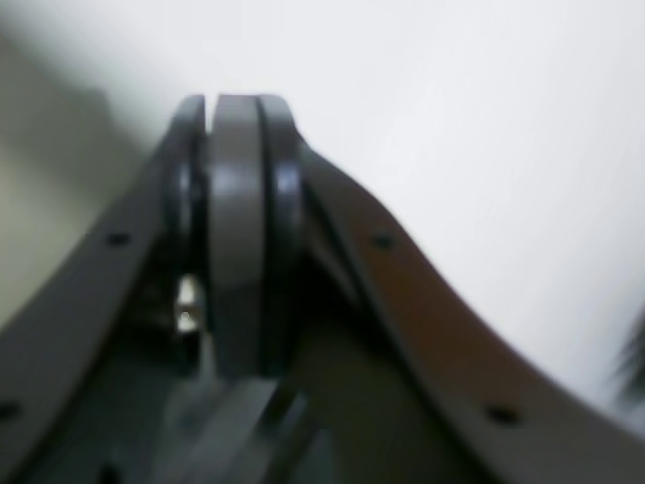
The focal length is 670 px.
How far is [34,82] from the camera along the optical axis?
0.490 feet

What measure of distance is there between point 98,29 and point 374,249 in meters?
0.11

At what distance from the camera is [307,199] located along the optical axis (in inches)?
3.79

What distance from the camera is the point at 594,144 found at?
41.6 cm

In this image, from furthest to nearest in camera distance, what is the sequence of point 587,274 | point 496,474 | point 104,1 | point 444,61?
1. point 587,274
2. point 444,61
3. point 104,1
4. point 496,474

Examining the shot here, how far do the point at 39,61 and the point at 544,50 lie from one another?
24.6 cm

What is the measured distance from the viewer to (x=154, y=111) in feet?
0.58

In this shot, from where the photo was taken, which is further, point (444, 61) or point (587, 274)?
point (587, 274)

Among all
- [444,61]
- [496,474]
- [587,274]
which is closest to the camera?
[496,474]

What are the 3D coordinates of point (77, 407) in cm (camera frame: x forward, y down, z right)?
(6.0, 1.5, -2.2)

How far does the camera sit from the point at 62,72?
6.02 inches

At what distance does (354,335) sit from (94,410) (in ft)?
0.10

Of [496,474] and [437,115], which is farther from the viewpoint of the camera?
[437,115]

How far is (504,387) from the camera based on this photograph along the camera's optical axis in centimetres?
6.8

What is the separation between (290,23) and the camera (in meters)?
0.20

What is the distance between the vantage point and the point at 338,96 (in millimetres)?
230

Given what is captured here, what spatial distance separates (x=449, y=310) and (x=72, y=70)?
0.12 metres

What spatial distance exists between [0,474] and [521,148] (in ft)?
1.08

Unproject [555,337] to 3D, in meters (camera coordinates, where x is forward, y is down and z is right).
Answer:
(0.534, 0.068, 0.170)

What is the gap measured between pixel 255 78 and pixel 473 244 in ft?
0.64

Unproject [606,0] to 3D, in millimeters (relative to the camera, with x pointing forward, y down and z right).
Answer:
(339, -121, 140)

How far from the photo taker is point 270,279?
0.10 meters

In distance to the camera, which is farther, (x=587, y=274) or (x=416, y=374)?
(x=587, y=274)
